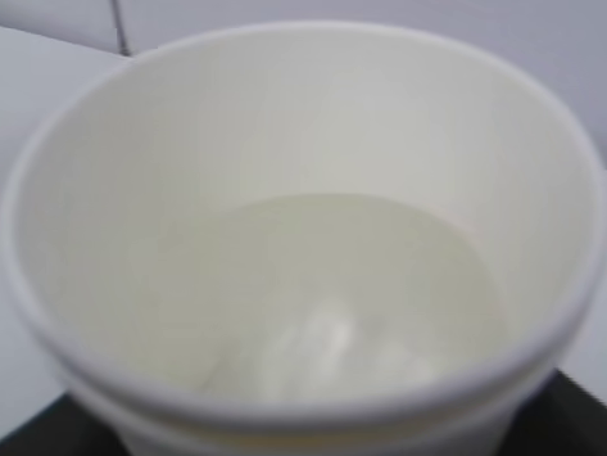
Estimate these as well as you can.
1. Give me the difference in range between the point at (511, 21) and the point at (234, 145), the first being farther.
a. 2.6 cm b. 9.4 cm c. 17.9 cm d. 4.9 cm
c.
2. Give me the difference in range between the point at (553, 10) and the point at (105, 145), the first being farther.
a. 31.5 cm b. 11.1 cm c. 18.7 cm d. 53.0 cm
c.
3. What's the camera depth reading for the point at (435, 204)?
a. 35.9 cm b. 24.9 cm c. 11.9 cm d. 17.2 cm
c.
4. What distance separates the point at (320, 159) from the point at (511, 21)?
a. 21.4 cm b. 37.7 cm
a.
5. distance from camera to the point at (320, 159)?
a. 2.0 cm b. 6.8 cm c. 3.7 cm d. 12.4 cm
d.
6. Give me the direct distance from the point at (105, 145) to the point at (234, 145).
2.7 cm
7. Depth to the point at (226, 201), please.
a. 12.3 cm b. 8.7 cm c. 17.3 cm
a.
